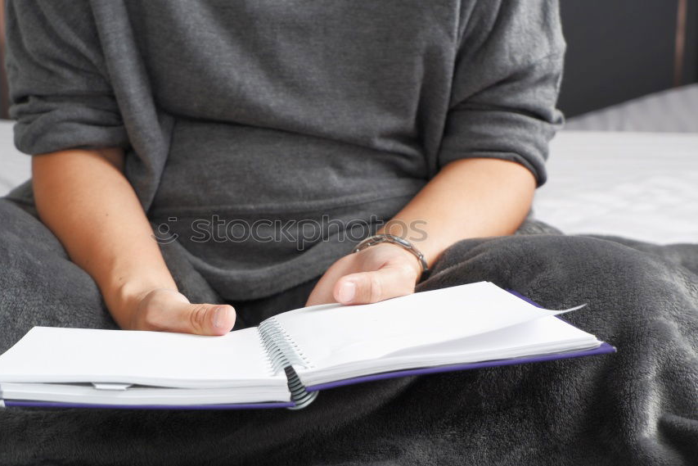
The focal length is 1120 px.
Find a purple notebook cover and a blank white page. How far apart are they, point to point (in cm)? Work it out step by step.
Purple notebook cover: at (336, 383), depth ≈ 67.0 cm
Blank white page: at (405, 321), depth ≈ 72.8 cm
Difference in the image plane ≈ 5.8 cm
Depth difference = 72.8 - 67.0 = 5.8 cm
Total distance = √(difference in the image plane² + depth difference²) = √(5.8² + 5.8²) = 8.2 cm
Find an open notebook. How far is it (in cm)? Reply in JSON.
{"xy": [279, 355], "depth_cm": 70.6}
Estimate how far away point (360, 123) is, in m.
1.01
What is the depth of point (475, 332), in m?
0.68
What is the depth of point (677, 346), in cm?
69.0
